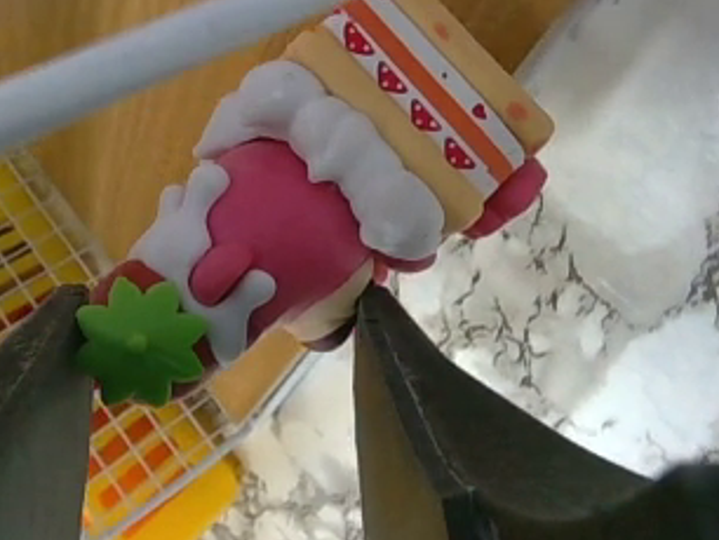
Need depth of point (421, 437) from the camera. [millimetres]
About 90 mm
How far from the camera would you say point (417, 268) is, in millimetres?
About 138 mm
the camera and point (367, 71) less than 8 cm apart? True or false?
False
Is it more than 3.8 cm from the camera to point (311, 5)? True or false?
True
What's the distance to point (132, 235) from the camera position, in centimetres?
About 33.8 cm
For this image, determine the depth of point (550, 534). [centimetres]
About 5.0 cm
